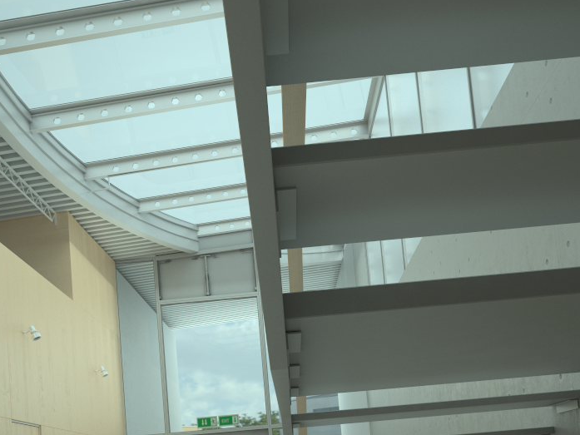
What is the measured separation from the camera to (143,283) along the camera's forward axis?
556 inches

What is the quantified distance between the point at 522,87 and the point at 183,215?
995 cm

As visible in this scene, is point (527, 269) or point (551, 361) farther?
point (527, 269)

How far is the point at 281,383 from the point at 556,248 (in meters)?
2.34

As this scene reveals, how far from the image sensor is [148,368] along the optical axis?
1352 cm

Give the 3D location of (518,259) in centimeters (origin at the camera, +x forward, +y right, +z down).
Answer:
(460, 144, 27)

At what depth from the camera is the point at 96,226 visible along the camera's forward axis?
40.7 ft

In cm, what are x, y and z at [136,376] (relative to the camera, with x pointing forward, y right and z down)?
(1346, -300, 300)

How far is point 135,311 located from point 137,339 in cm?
57

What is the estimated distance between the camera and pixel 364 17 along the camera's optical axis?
1300mm

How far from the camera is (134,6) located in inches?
316

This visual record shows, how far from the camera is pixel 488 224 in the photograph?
1828 millimetres

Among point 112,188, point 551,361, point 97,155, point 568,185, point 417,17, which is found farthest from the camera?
point 112,188

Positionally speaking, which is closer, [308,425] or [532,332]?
[532,332]

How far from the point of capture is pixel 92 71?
8999 millimetres

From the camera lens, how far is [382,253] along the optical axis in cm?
1064

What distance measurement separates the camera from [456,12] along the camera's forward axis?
131 centimetres

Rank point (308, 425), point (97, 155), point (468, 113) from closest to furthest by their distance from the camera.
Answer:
point (308, 425) < point (468, 113) < point (97, 155)

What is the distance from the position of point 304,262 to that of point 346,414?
10.7m

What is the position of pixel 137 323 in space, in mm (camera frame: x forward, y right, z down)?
(13825, -2990, 2024)

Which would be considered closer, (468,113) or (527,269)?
(527,269)

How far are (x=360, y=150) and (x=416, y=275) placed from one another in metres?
6.68

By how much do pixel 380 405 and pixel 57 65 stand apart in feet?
22.2
